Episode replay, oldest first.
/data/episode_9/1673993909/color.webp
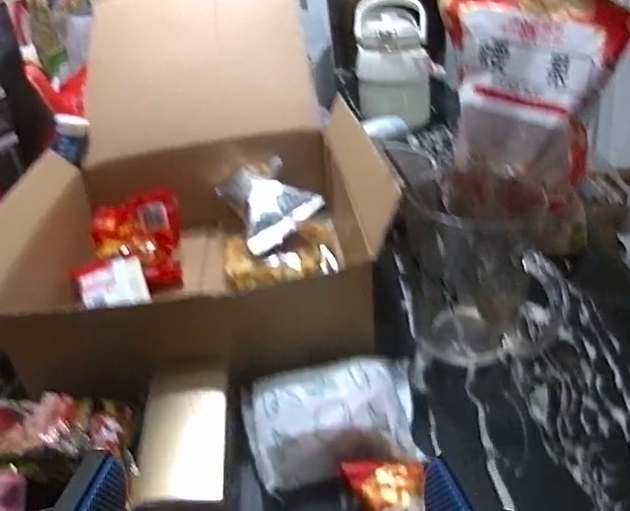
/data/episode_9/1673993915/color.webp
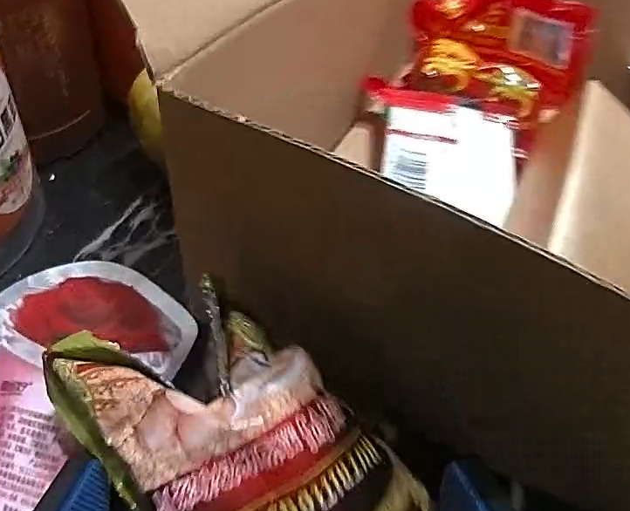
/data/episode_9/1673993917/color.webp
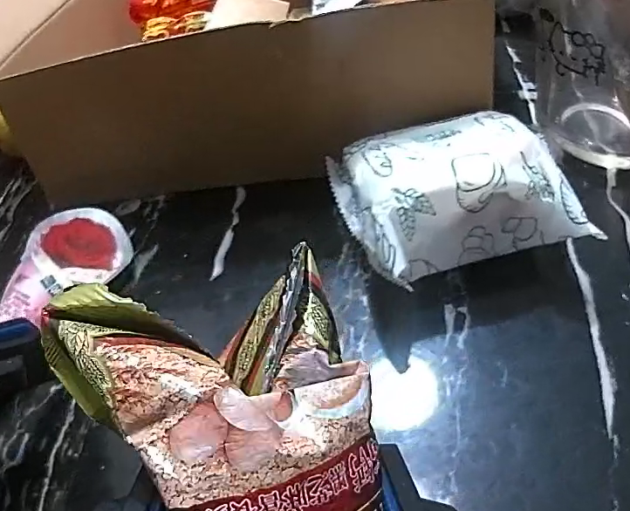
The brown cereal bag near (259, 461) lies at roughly 83 mm from the camera.
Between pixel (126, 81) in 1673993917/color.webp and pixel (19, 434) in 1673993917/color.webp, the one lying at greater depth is pixel (126, 81) in 1673993917/color.webp.
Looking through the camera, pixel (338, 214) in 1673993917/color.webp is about 237 mm away.
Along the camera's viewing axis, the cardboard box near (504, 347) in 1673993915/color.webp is 97 mm out.
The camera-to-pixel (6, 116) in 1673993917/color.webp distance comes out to 228 mm.
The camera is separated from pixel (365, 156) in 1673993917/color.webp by 208 mm.
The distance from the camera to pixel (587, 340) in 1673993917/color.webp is 175 mm.
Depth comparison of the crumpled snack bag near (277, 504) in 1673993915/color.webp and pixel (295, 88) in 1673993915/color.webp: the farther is pixel (295, 88) in 1673993915/color.webp.
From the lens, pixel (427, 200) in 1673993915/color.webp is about 83 mm away.
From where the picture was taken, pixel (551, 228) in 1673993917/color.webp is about 181 mm away.
